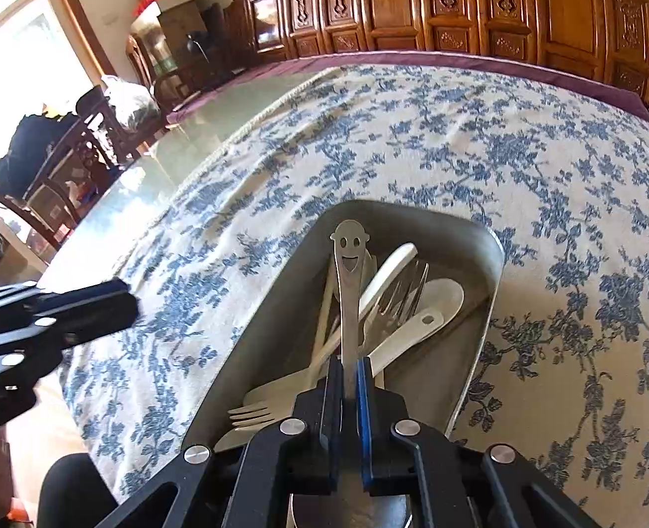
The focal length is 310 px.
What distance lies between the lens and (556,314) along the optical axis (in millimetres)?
166

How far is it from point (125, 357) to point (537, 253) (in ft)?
1.29

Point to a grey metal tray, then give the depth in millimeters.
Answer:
(480, 315), 184 millimeters

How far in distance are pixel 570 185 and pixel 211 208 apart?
0.41 m

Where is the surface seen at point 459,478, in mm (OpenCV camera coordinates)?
(30, 49, 53)

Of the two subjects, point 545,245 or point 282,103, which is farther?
point 282,103

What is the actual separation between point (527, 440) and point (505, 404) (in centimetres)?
2.8

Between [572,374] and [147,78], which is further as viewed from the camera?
[147,78]

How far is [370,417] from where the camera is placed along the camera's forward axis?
82mm

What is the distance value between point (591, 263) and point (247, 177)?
0.38 meters

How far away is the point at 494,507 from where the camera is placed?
46 millimetres

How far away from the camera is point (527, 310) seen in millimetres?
176

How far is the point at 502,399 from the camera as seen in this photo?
14.8 cm

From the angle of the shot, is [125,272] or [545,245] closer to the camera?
[545,245]

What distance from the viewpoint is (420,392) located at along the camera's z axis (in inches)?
6.61

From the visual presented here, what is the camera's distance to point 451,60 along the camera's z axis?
81.9cm

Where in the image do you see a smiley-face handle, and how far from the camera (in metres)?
(349, 275), 0.152 metres

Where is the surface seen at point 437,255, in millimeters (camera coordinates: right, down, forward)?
(77, -7, 201)

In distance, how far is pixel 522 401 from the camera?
0.467 feet
